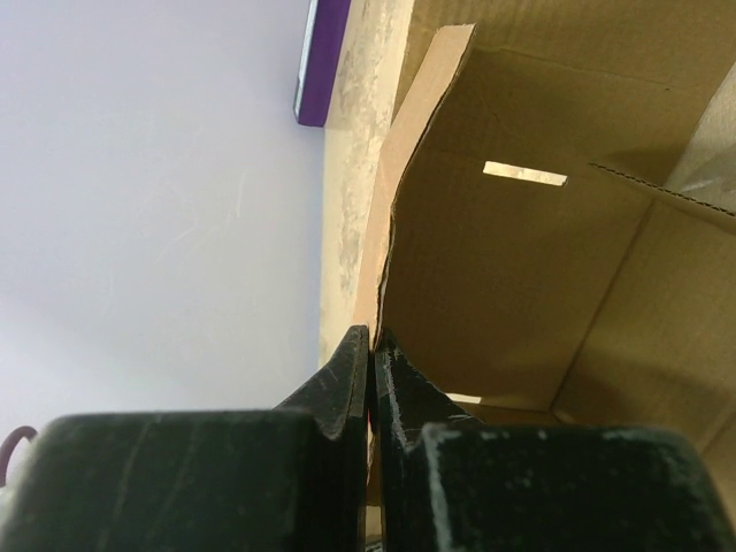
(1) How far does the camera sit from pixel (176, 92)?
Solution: 24.1 in.
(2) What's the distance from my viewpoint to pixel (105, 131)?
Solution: 23.1 in.
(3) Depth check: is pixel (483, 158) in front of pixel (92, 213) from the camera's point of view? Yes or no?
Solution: Yes.
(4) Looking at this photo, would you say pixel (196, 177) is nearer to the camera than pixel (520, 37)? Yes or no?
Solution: No.
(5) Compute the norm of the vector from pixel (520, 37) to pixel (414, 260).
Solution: 3.3 in.
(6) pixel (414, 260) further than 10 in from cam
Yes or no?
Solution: No.
